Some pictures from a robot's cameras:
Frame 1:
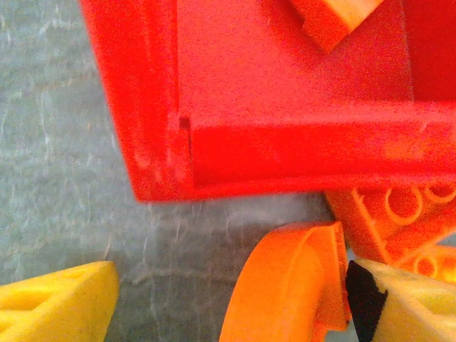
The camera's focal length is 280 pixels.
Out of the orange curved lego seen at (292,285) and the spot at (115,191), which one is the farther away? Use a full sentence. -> Comparing how far the orange curved lego seen at (292,285) and the spot at (115,191) are from the camera, the farther is the spot at (115,191).
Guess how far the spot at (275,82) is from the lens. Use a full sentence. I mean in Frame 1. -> Measured from the camera, the spot at (275,82) is 11.4 centimetres away.
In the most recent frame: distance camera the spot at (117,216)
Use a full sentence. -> The range from the camera to the spot at (117,216) is 10.1 centimetres.
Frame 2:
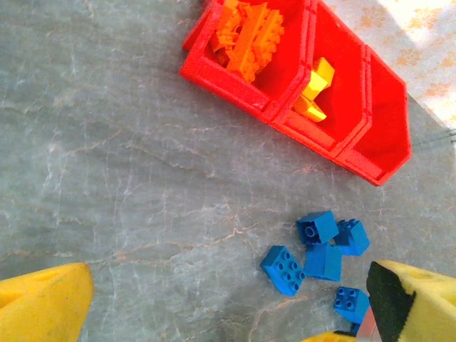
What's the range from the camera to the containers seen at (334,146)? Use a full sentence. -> From the viewpoint of this photo, the containers seen at (334,146) are 37.7 centimetres away.
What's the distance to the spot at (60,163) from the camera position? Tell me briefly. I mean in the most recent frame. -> The scene depth at the spot at (60,163) is 22.8 centimetres.
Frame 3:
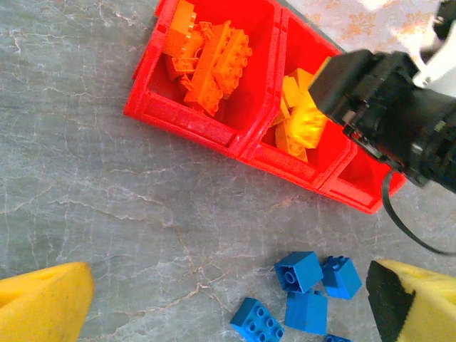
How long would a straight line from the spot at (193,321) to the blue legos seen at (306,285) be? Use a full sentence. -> The 3D distance between the spot at (193,321) and the blue legos seen at (306,285) comes to 12.6 centimetres.
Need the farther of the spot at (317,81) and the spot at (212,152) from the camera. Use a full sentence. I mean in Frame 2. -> Between the spot at (317,81) and the spot at (212,152), the object deeper in the scene is the spot at (317,81).
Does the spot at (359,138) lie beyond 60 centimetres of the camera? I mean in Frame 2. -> No
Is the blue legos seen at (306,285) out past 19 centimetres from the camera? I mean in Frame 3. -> Yes
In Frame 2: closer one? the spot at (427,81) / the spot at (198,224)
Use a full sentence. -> Checking the spot at (427,81) against the spot at (198,224), the one with less depth is the spot at (198,224).
